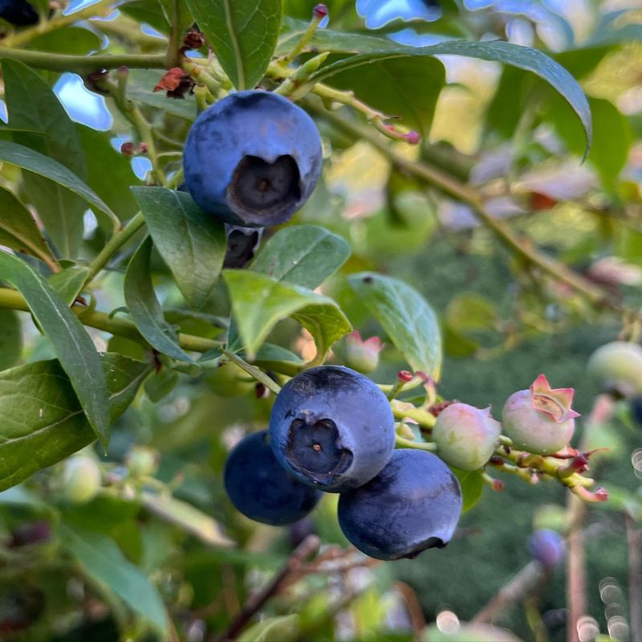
the ripe blueberry near x=252, y=158 breadth:
16 mm
depth reading for the green leaf near x=452, y=47:
140 mm
